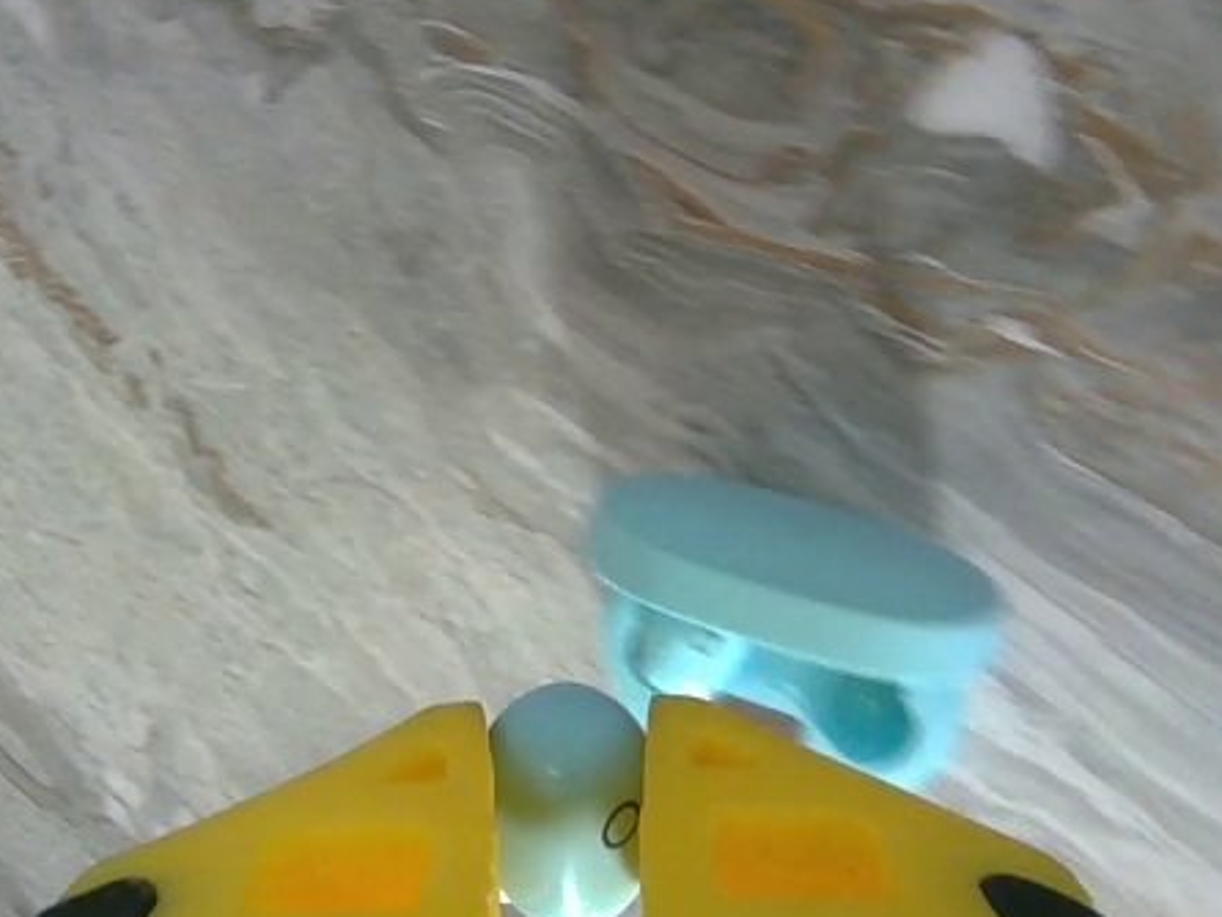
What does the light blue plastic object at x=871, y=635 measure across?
0.050 m
